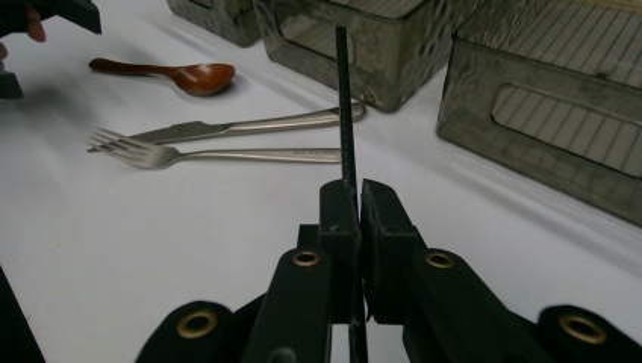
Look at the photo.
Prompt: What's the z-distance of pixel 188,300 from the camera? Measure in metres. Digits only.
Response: 0.187

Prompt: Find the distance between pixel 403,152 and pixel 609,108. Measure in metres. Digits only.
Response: 0.112

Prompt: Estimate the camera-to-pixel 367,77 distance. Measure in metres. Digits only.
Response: 0.244

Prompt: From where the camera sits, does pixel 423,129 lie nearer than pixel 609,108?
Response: no

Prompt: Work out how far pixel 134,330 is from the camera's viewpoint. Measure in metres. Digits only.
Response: 0.181

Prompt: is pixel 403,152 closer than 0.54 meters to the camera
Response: yes

